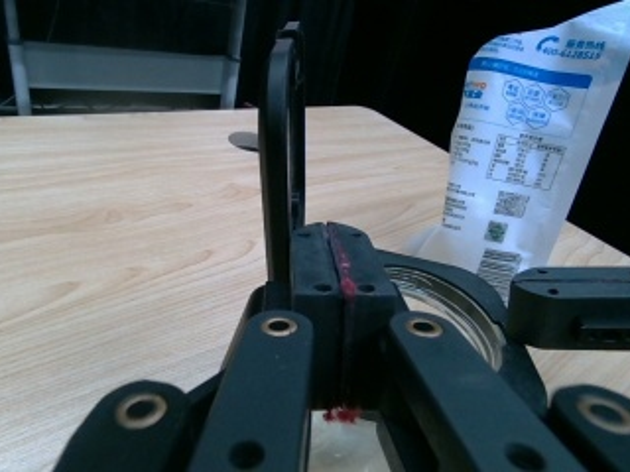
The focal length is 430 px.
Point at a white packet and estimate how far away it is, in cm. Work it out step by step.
Location: (546, 73)
Endpoints: (460, 103), (590, 155)
Size in pixels = √((590 − 460)² + (155 − 103)²) = 140 px
True size ≈ 7.9 cm
Depth = focal length × true size / size in pixels = 430 × 7.9 / 140 = 24.3 cm
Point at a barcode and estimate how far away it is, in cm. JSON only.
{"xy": [499, 266], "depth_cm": 27.3}
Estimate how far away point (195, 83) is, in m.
1.671
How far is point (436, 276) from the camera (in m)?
0.175
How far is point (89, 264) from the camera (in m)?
0.254
